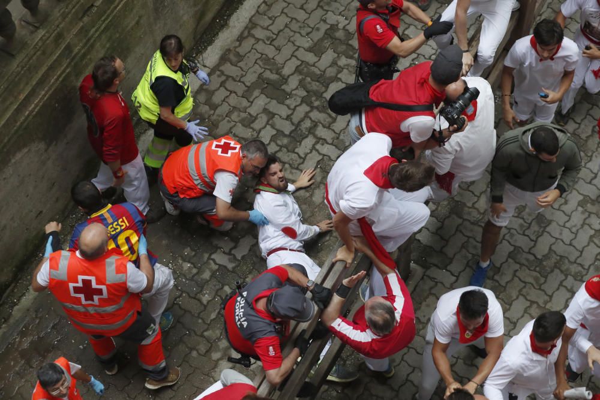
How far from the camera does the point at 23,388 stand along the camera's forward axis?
585 centimetres

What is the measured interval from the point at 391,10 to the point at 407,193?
5.76ft

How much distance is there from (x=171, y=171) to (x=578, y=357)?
3818 mm

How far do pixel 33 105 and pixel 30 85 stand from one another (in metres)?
0.17

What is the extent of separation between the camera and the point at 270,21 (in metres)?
7.79

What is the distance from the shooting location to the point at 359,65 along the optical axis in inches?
253

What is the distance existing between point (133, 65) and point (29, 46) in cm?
123

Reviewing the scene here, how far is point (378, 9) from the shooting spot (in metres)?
5.87

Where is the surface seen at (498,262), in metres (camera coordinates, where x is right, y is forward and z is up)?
(1.87, 6.38, -0.59)

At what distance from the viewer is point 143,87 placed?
612 centimetres

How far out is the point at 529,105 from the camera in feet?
21.9

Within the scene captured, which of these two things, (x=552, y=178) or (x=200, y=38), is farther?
(x=200, y=38)

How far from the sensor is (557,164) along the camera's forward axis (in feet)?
17.4

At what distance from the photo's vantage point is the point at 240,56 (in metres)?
7.58

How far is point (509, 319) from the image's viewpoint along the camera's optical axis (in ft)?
19.9

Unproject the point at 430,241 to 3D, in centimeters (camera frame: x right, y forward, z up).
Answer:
(126, 650, -40)

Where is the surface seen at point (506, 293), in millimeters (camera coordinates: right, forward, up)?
(1897, 6219, -862)

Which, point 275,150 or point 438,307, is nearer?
point 438,307

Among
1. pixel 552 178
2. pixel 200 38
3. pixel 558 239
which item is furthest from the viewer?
pixel 200 38

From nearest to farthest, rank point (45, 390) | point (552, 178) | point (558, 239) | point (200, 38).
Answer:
point (45, 390)
point (552, 178)
point (558, 239)
point (200, 38)

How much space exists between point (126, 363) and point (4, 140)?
2.20 meters

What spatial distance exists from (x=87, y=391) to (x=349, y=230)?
2770 millimetres

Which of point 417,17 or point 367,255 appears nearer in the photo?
point 367,255
